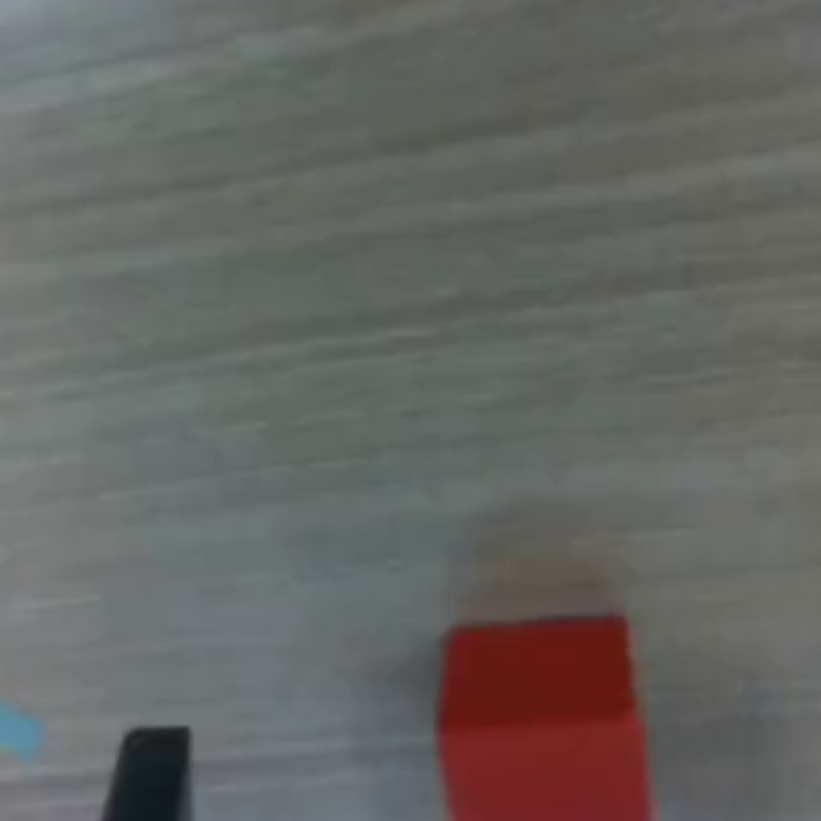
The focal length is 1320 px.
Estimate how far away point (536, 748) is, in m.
0.166
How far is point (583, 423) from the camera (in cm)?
18.0
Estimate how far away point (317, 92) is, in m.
0.174
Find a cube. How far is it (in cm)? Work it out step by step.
Pixel: (542, 739)
Edge pixels: (438, 732), (637, 717)
Size in pixels = sqrt((637 - 438)^2 + (732 - 717)^2) = 200 px
Physical size: about 2.4 cm
Depth = focal length * physical size / size in pixels = 1320 * 2.4 / 200 = 15.8 cm
